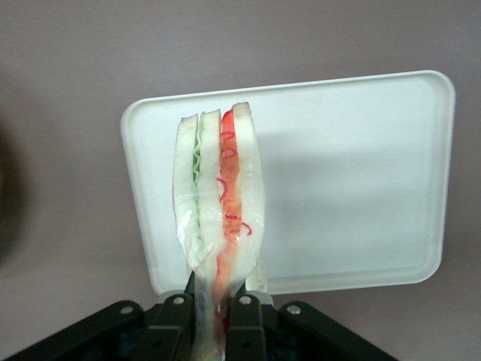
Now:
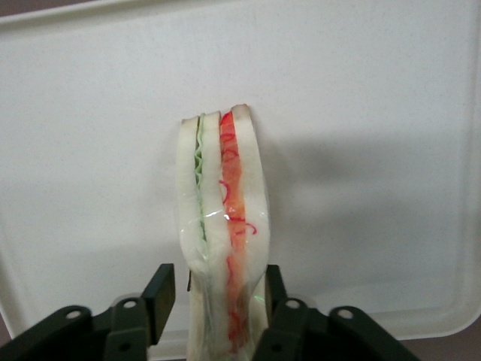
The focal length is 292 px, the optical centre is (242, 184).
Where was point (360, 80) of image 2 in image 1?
[376, 135]
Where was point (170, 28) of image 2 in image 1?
[276, 101]
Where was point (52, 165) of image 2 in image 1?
hidden
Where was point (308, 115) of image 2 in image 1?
[347, 152]
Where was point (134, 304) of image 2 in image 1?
on the gripper
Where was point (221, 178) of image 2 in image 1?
moved
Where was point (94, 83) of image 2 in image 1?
hidden
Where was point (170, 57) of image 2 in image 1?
[274, 116]
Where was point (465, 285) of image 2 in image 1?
[430, 253]
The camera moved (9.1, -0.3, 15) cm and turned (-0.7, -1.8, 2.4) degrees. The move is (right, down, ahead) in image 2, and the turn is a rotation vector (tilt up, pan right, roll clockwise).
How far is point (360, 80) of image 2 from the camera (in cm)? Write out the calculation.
In image 1: (376, 135)
Lens distortion: small
Corrected for the turn = (376, 135) rotated by (0.7, 1.8, -2.4) degrees = (385, 125)
Disparity in y = 125 − 80 = 45 px
Pixels from centre = 125 − 184 = -59 px
Depth = (focal length × move down − pixels from centre × move ahead) ÷ disparity = (292 × (-0.3) − (-59) × 15) ÷ 45 = (-87.6 − (-885)) ÷ 45 = 797.4 ÷ 45 = 17.7 cm
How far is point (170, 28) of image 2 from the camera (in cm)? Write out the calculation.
In image 1: (276, 101)
Lens distortion: small
Corrected for the turn = (276, 101) rotated by (0.7, 1.8, -2.4) degrees = (282, 95)
Disparity in x = 282 − 170 = 112 px
Pixels from centre = 282 − 242 = 40 px
Depth = (focal length × move right − pixels from centre × move ahead) ÷ disparity = (292 × 9.1 − 40 × 15) ÷ 112 = (2657.2 − 600) ÷ 112 = 2057.2 ÷ 112 = 18.4 cm
